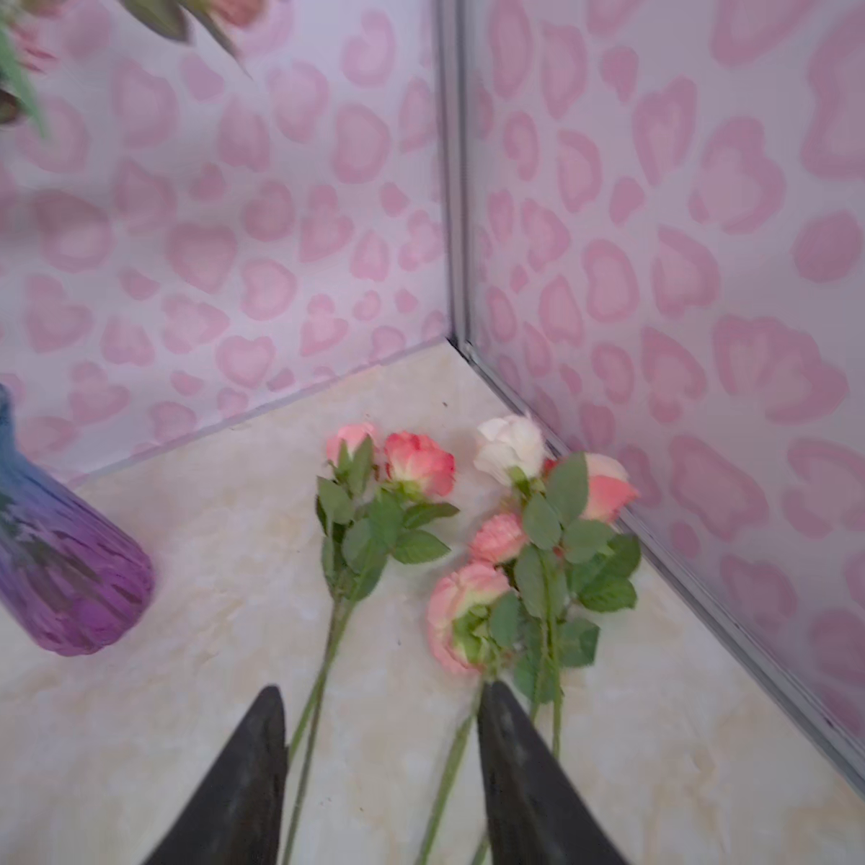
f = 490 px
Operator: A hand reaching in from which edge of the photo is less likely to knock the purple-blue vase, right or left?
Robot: Right
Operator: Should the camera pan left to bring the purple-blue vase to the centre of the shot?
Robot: Yes
